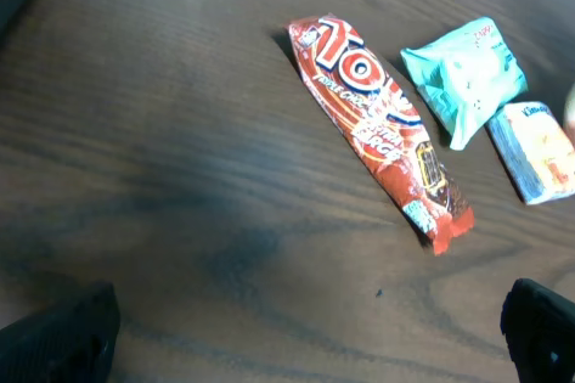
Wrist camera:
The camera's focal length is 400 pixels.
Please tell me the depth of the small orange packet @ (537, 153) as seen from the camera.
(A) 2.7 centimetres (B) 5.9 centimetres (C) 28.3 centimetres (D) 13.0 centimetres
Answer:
C
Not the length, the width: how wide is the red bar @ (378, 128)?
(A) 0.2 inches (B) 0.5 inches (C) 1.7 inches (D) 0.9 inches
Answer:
C
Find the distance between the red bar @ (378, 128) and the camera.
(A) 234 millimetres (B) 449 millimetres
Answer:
A
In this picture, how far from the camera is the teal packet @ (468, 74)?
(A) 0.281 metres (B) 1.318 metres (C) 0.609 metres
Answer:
A
